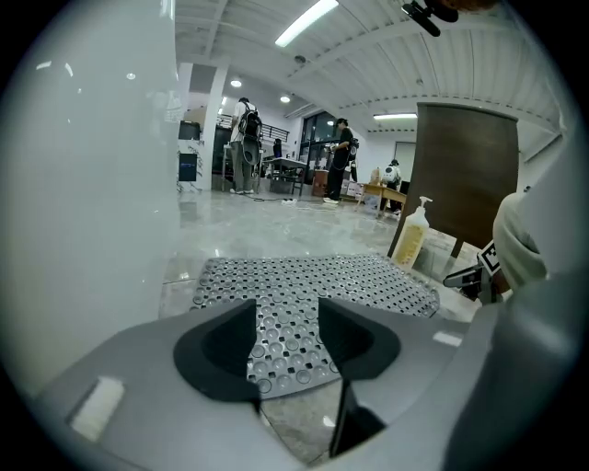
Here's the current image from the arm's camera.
- I'd like the distance from the camera to the mat at (313,281). Give it in inches.
- About 14.4 inches
- Which is farther away in this picture, pixel (201,289) or pixel (367,156)?
- Pixel (367,156)
- How far does pixel (314,219) lie from the point of view of this shot in inches?
- About 43.1 inches
- Compute the norm of the vector from the mat at (313,281) to pixel (314,219). Give it in inches.
- About 30.7 inches
- From where this photo was taken, how far away is pixel (257,242) in inches?
- About 22.1 inches
- Please identify which of pixel (278,187) and pixel (407,292) is nearest the camera.
- Pixel (407,292)
- If I'm looking through this camera, how far away is pixel (306,360) in inches?
- About 6.8 inches
- From pixel (407,292), how far is pixel (367,156) in inches?
- About 238.1 inches
